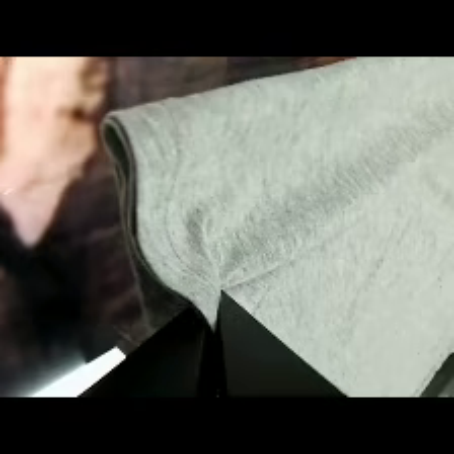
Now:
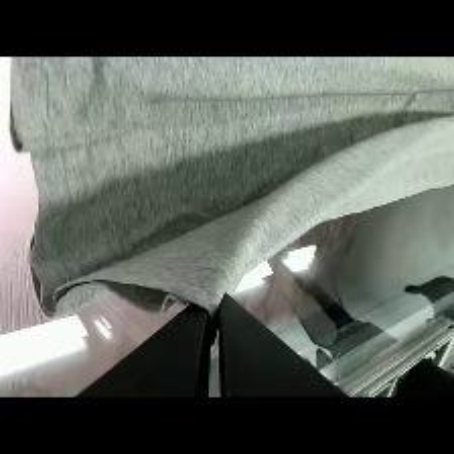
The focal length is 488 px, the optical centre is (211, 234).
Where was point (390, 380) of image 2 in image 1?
out of view
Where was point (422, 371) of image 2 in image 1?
out of view
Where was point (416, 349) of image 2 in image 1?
out of view
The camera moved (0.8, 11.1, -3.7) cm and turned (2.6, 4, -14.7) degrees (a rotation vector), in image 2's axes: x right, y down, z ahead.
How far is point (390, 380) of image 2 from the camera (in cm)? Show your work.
Same point in image 1: out of view, so can't triangulate
Depth by eye ≈ 71.6 cm
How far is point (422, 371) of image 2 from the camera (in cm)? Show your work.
Same point in image 1: out of view, so can't triangulate
Depth by eye ≈ 74.9 cm
